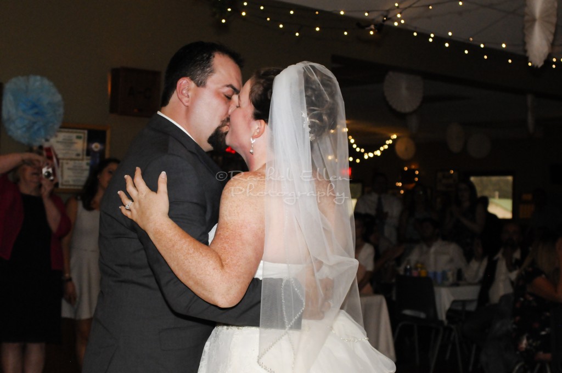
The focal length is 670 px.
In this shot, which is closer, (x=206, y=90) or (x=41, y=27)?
(x=206, y=90)

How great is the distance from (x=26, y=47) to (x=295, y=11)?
7.20 ft

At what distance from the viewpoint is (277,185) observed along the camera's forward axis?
1.78 metres

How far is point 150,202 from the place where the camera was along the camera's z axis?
1.64 meters

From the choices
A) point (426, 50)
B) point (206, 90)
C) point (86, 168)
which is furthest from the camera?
point (426, 50)

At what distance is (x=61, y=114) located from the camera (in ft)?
14.0

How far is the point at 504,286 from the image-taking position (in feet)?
17.7

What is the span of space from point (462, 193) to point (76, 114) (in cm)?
429

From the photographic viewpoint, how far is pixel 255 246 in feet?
5.49

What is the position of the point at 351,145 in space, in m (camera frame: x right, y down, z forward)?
(1.59, -0.92, 14.97)

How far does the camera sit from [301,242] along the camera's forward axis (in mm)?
1820

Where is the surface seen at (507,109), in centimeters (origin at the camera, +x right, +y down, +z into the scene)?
(399, -135, 1173)

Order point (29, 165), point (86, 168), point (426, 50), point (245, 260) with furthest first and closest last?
point (426, 50)
point (86, 168)
point (29, 165)
point (245, 260)

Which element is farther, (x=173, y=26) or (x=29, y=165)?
(x=173, y=26)

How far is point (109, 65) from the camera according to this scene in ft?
15.0

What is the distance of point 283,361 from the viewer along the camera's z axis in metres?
1.79

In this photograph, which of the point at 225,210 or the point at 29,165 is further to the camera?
the point at 29,165

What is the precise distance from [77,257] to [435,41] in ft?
13.6

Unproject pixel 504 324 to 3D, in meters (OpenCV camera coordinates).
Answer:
(1.51, 0.93, 4.50)

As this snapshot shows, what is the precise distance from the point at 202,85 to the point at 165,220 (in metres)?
0.51

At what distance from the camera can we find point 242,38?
5238 millimetres

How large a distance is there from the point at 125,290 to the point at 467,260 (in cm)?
538

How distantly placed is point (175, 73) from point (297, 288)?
729 millimetres
